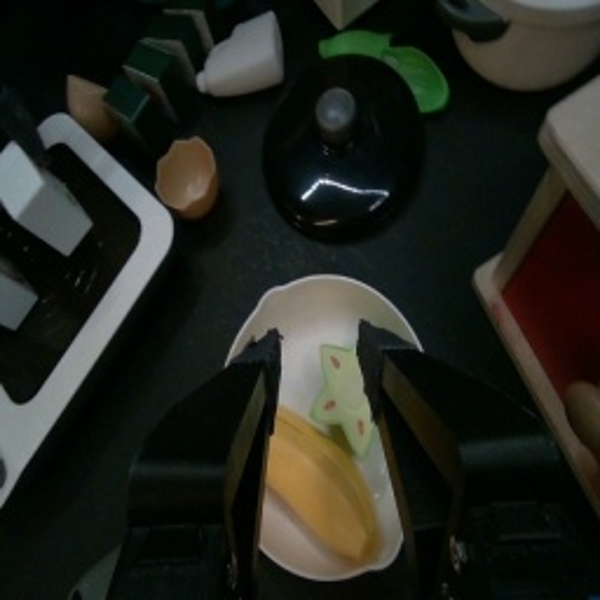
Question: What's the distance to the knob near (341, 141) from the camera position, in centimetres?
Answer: Estimated at 23.8cm.

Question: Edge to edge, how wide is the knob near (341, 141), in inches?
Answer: I'd say 1.0in.

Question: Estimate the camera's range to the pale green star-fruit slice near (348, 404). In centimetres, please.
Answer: Looks like 19.4cm.

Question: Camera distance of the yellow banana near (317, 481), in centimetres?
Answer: The depth is 18.3cm.

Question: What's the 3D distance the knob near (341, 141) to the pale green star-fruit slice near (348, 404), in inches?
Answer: About 4.9in.

